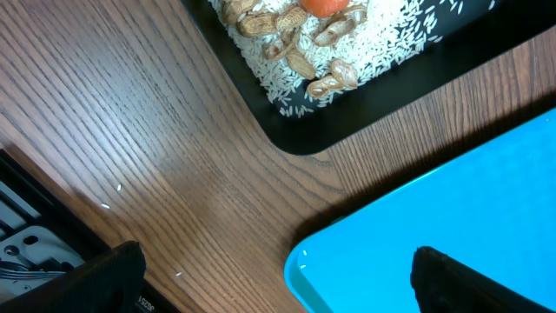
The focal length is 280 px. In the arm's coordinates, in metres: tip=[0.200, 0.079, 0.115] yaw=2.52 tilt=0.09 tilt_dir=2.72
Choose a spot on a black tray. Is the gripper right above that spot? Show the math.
Black tray: at (481, 34)
Where the gripper would land: (263, 132)
Offset right in the picture ≈ 0.134 m
Offset up in the picture ≈ 0.069 m
Picture right, in the arm's axes = (cos(yaw), sin(yaw)) = (cos(2.52), sin(2.52)) = (-0.813, 0.582)
Picture up, in the arm's axes = (-sin(yaw), cos(yaw)) = (-0.582, -0.813)
Move = offset right × picture right + offset up × picture up = 0.134 × (-0.813, 0.582) + 0.069 × (-0.582, -0.813) = (-0.149, 0.022) m
Target = tip + move = (0.200, 0.079) + (-0.149, 0.022) = (0.051, 0.101) m
Length of the move = √((-0.149)² + 0.022²) = 0.151 m
Lined up (within 0.02 m)? 0.151 ≥ 0.02, so no
